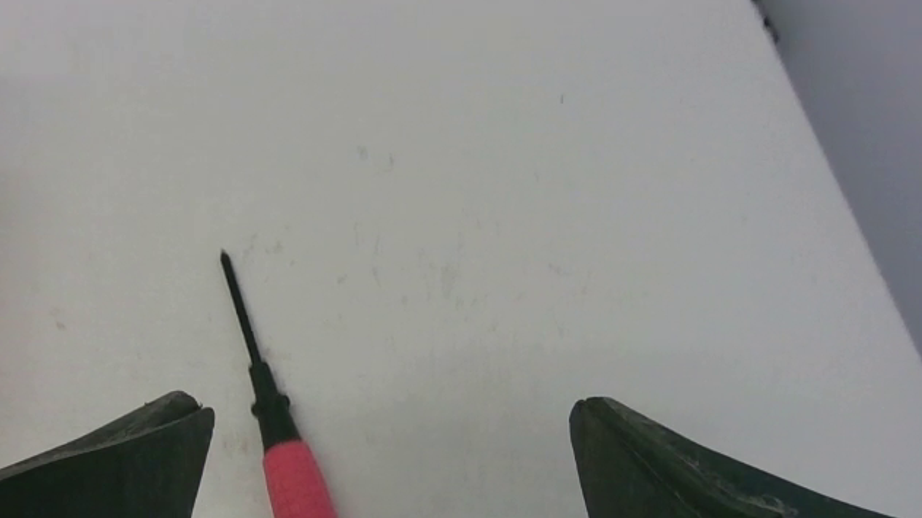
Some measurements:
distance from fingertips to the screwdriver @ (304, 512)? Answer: 0.099 m
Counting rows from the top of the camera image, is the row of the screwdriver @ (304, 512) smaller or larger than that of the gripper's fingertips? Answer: larger
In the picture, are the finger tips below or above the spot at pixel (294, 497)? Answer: above
